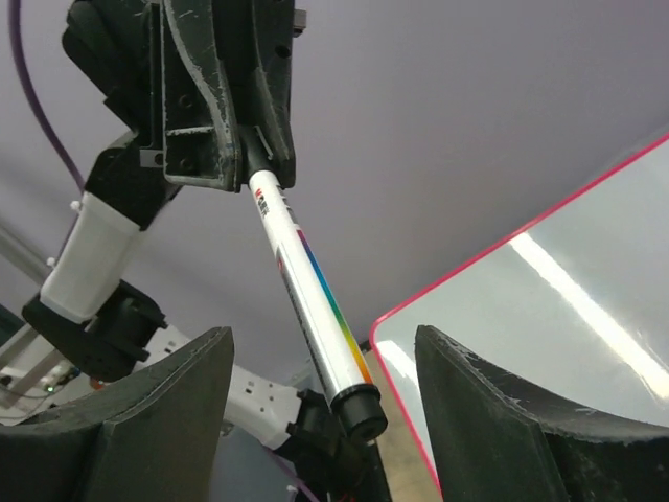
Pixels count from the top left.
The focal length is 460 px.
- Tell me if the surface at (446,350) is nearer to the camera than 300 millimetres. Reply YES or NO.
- YES.
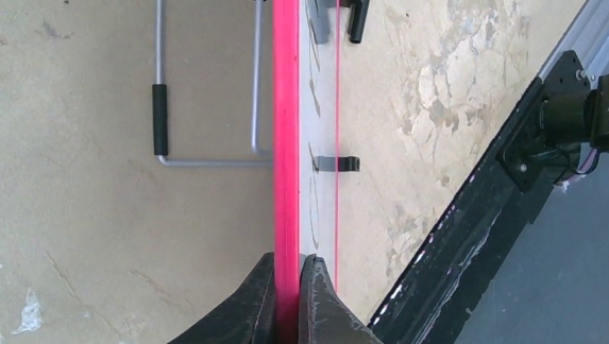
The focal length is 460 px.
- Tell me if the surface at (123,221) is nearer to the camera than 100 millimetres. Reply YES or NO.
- NO.
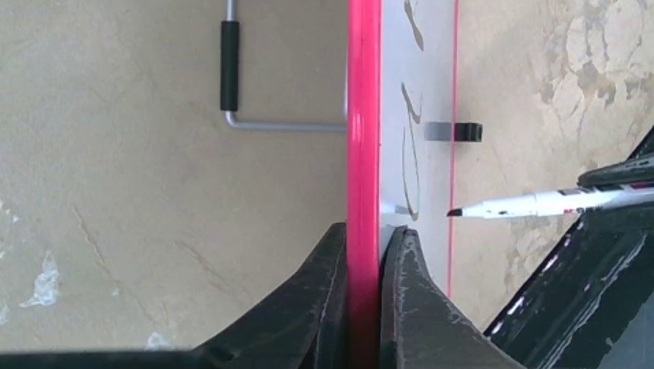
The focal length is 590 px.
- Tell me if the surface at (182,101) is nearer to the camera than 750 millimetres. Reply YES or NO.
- YES.
